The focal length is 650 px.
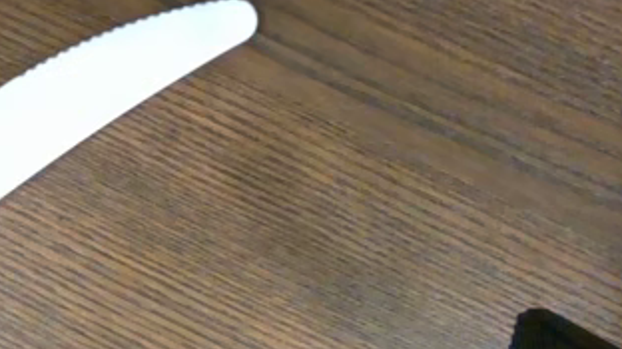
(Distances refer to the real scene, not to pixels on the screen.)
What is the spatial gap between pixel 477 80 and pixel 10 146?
11.7 centimetres

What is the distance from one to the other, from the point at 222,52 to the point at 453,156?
63 mm

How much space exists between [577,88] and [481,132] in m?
0.027

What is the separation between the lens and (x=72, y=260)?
154mm

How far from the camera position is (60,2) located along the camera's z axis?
15.2 centimetres

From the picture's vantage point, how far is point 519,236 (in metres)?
0.171

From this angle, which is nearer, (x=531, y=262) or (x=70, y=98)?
(x=70, y=98)

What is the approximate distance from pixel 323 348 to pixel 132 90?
3.09 inches

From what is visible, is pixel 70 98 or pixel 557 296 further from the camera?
pixel 557 296

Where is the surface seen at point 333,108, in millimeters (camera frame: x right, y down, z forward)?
(5, -17, 163)

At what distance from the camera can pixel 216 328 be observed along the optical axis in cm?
16.0

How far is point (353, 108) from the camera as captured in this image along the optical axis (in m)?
0.164

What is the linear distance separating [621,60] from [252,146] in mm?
95

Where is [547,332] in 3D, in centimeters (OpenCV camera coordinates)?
(3.1, 2.1, 9.4)

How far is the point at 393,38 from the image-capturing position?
6.50 inches

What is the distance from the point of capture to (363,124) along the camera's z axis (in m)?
0.165

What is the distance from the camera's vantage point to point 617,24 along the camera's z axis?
0.570 feet

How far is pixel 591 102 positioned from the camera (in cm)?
17.3

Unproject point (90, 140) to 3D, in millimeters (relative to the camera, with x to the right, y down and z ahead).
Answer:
(-54, -8, 154)

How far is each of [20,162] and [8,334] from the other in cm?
4.2
